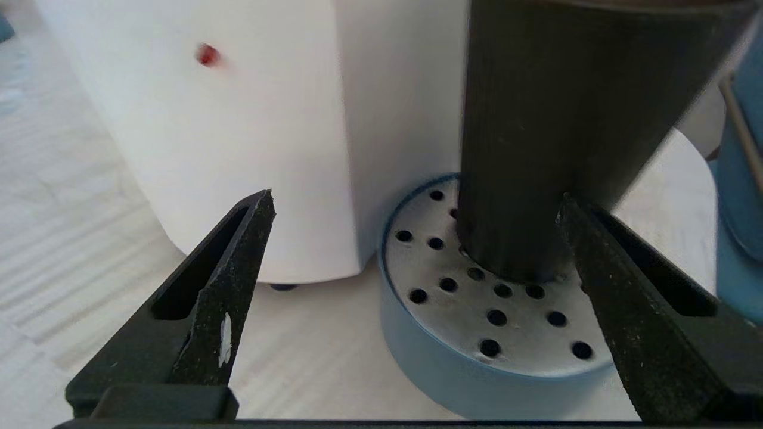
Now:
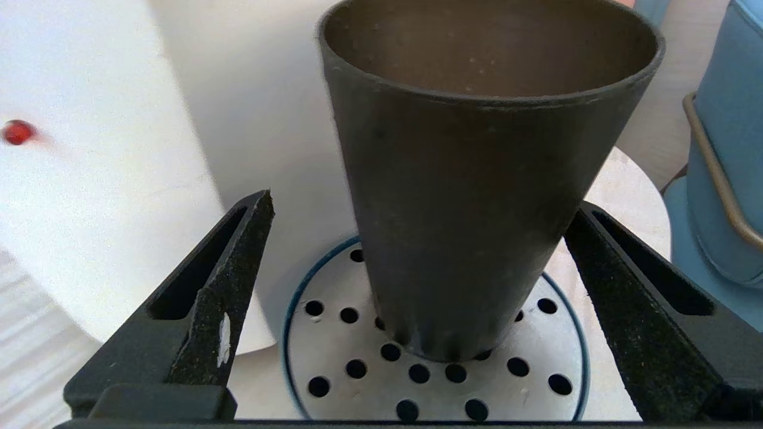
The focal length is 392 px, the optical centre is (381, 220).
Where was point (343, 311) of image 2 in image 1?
[430, 240]
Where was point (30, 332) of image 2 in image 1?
[134, 259]
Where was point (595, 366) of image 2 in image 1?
hidden
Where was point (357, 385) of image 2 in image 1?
[451, 296]
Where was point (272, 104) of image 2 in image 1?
[394, 46]
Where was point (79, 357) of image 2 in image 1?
hidden
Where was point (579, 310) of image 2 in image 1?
hidden
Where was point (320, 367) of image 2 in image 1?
[416, 282]
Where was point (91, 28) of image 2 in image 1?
out of view
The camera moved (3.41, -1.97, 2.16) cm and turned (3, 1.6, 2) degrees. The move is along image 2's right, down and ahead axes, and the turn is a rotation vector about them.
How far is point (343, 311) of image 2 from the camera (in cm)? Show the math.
Match in image 1: (430, 240)
Lens distortion: small
Without the rotation = (430, 240) rotated by (-3, -1.6, -2) degrees = (420, 259)
Disparity in x = 420 - 343 = 77 px
Pixels from centre = 420 - 381 = 39 px
Depth = (focal length · move right - pixels from centre · move ahead) / disparity = (392 · 3.41 - 39 · 2.16) / 77 = (1336.72 - 84.24) / 77 = 1252.48 / 77 = 16.3 cm
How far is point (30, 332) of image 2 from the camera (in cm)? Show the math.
Match in image 1: (134, 259)
Lens distortion: small
Without the rotation = (134, 259) rotated by (-3, -1.6, -2) degrees = (118, 290)
Disparity in x = 118 - 30 = 88 px
Pixels from centre = 118 - 381 = -263 px
Depth = (focal length · move right - pixels from centre · move ahead) / disparity = (392 · 3.41 - (-263) · 2.16) / 88 = (1336.72 - (-568.08)) / 88 = 1904.8 / 88 = 21.6 cm
